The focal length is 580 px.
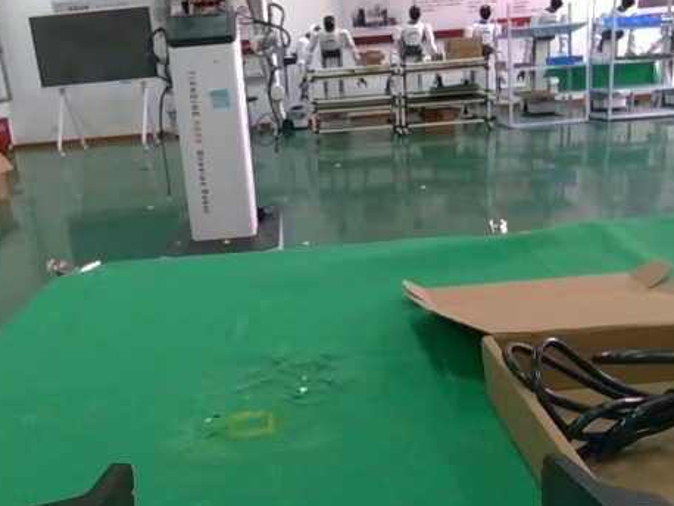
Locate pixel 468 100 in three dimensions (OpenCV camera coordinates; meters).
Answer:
(1.319, -1.537, 5.868)

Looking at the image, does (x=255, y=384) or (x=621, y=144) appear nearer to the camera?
(x=255, y=384)

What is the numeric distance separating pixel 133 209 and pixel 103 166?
1.549m

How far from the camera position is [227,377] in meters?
0.561

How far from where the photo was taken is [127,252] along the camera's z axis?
3364 millimetres

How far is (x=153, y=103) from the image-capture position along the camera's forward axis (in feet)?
20.811

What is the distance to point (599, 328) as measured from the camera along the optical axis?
0.503m

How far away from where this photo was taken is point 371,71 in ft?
18.665

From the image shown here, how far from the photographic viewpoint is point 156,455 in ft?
1.495

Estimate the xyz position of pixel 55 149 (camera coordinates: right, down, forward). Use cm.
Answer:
(-326.4, -119.8, 639.3)

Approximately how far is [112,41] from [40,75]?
36.91 inches

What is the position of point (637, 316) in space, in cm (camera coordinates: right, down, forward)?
(26.9, 5.7, 53.9)

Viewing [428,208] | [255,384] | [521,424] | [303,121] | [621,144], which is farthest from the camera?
[303,121]

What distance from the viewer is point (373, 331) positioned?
63.2 centimetres

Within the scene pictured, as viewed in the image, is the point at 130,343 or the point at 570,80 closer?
the point at 130,343

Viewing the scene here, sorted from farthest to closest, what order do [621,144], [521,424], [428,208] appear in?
[621,144] > [428,208] > [521,424]

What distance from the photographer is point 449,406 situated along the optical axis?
501 millimetres

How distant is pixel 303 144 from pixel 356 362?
502.6cm

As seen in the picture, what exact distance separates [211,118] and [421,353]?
7.432ft

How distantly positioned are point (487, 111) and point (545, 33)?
97.9 cm

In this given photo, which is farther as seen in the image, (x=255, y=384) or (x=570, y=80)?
(x=570, y=80)

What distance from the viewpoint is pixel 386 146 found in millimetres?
5230

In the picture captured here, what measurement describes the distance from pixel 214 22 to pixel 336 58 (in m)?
3.483
